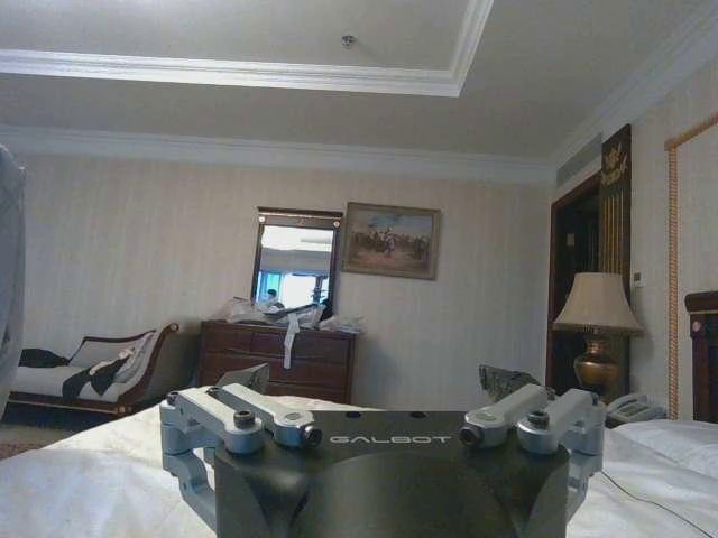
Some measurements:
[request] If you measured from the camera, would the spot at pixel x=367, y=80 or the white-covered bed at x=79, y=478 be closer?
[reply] the white-covered bed at x=79, y=478
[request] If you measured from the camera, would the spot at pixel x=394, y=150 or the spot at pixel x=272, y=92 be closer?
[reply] the spot at pixel x=272, y=92
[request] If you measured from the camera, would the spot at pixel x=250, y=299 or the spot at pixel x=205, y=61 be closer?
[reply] the spot at pixel x=205, y=61
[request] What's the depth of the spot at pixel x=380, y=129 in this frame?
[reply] roughly 353 centimetres
